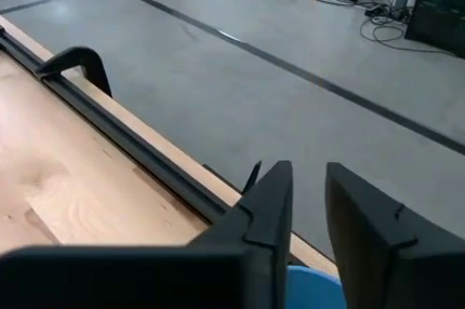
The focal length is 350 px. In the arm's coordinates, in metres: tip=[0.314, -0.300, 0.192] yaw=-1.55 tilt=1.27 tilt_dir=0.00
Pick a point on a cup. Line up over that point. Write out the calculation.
Cup: pixel (310, 291)
Going straight down, the gripper lands: below the picture
Offset right in the picture ≈ 0.012 m
Offset up in the picture ≈ 0.009 m
Picture right, in the arm's axes = (cos(yaw), sin(yaw)) = (cos(-1.55), sin(-1.55)) = (0.021, -1.000)
Picture up, in the arm's axes = (-sin(yaw), cos(yaw)) = (1.000, 0.021)
Move = offset right × picture right + offset up × picture up = 0.012 × (0.021, -1.000) + 0.009 × (1.000, 0.021) = (0.009, -0.012) m
Target = tip + move = (0.314, -0.300) + (0.009, -0.012) = (0.323, -0.312) m
Length of the move = √(0.009² + (-0.012)²) = 0.015 m
Lined up to begin with (within 0.02 m)? 0.015 < 0.02, so yes
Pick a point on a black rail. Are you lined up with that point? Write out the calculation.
Black rail: pixel (135, 153)
Going straight down, the gripper lands: below the picture
Offset right in the picture ≈ -0.149 m
Offset up in the picture ≈ 0.193 m
Picture right, in the arm's axes = (cos(yaw), sin(yaw)) = (cos(-1.55), sin(-1.55)) = (0.021, -1.000)
Picture up, in the arm's axes = (-sin(yaw), cos(yaw)) = (1.000, 0.021)
Move = offset right × picture right + offset up × picture up = -0.149 × (0.021, -1.000) + 0.193 × (1.000, 0.021) = (0.190, 0.153) m
Target = tip + move = (0.314, -0.300) + (0.190, 0.153) = (0.504, -0.147) m
Length of the move = √(0.190² + 0.153²) = 0.244 m
Lined up (within 0.02 m)? 0.244 ≥ 0.02, so no
